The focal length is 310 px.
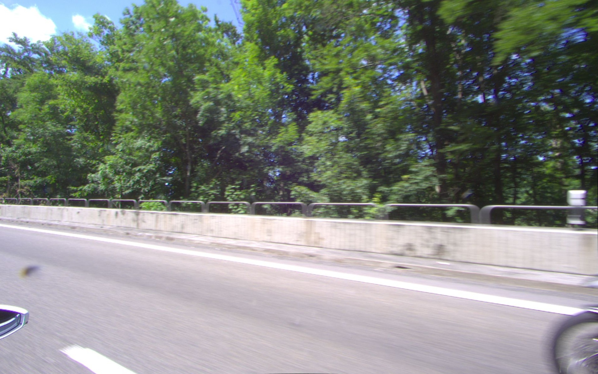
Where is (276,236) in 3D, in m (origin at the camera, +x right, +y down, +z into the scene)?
(-0.65, 1.15, 8.49)

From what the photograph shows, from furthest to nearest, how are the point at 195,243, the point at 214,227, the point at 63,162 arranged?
the point at 63,162
the point at 214,227
the point at 195,243

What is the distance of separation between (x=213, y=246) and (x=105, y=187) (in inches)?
747

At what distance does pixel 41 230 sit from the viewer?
500 inches

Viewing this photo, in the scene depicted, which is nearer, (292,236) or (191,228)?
(292,236)

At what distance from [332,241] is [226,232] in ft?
12.0

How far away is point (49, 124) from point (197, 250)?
868 inches

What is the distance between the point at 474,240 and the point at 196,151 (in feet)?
56.7

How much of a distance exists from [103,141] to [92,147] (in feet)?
15.1

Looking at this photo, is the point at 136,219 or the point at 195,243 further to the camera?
the point at 136,219

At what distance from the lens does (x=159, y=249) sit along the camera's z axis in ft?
27.3

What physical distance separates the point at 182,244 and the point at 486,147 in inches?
475

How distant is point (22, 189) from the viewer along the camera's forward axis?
27.1 meters

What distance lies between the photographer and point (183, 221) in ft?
35.0

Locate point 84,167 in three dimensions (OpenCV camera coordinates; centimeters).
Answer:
(-1702, -195, 2419)

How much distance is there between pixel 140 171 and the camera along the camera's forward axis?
23448 mm

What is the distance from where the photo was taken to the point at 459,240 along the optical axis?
6062 mm

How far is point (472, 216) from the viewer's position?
45.2ft

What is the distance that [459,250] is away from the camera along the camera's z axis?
6.07m

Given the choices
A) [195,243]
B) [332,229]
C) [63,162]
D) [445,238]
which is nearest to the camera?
[445,238]

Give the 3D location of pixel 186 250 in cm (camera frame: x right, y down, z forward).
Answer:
(-305, 149, 828)

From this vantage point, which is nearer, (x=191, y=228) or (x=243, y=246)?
(x=243, y=246)

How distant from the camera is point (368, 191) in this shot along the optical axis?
43.1 ft
